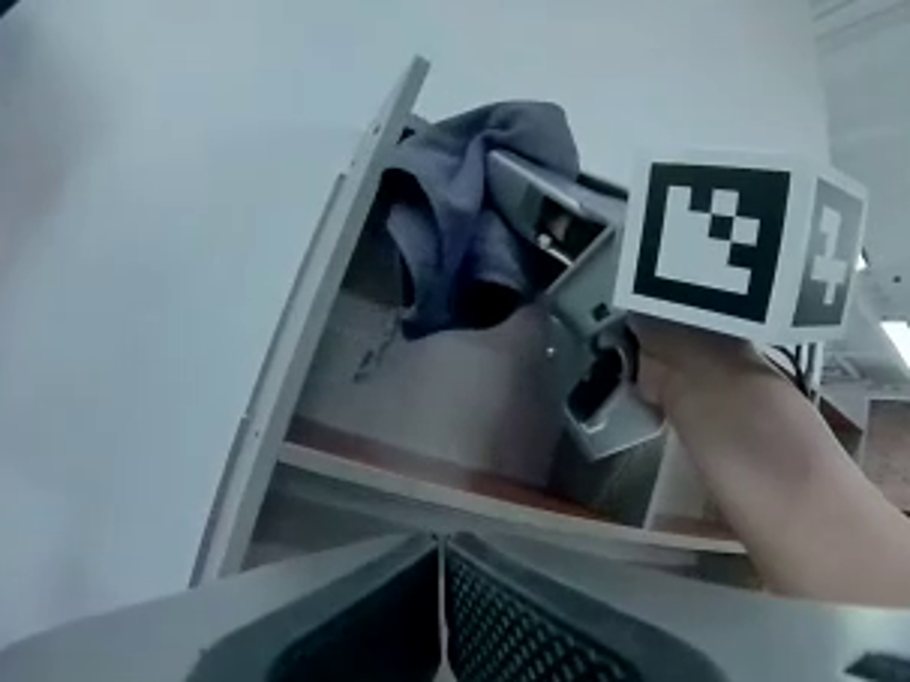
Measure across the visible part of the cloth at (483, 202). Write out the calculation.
Actual size ≈ 13.5 cm
Edge pixels: (467, 111), (504, 318)
Size in pixels = √((504 - 467)² + (318 - 111)²) = 210 px
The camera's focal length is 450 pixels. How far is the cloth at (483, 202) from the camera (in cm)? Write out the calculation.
Depth = focal length × actual size / size in pixels = 450 × 13.5 / 210 = 28.9 cm
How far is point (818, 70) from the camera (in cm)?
92.0
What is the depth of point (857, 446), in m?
0.572
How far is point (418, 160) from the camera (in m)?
0.266
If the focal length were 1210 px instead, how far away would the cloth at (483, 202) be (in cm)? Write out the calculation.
Depth = focal length × actual size / size in pixels = 1210 × 13.5 / 210 = 77.8 cm
